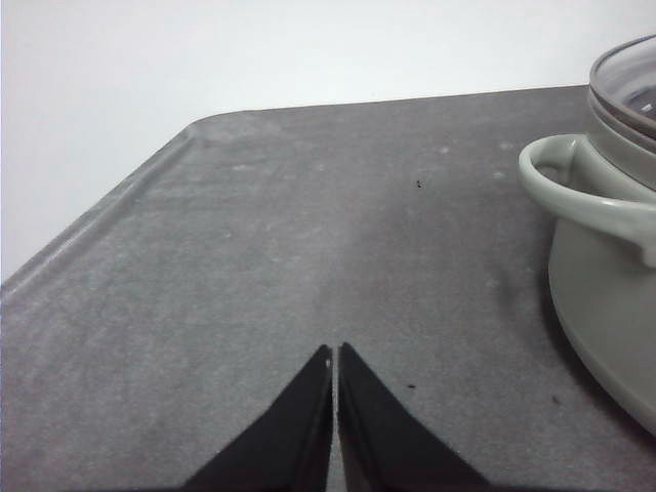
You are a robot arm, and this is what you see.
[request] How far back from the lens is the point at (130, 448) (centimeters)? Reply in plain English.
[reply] The range from the camera to the point at (130, 448) is 25.1 cm.
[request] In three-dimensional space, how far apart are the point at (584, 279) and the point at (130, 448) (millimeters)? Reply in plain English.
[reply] The vector from the point at (584, 279) to the point at (130, 448) has a length of 247 mm.
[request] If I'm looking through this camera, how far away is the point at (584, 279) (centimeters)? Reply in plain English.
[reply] The z-distance from the camera to the point at (584, 279) is 21.7 cm.
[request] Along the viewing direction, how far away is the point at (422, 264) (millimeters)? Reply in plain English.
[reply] The point at (422, 264) sits 358 mm from the camera.
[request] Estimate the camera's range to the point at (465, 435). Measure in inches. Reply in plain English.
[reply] In this image, the depth of the point at (465, 435) is roughly 9.3 in.
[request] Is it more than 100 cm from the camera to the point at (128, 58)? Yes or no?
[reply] No
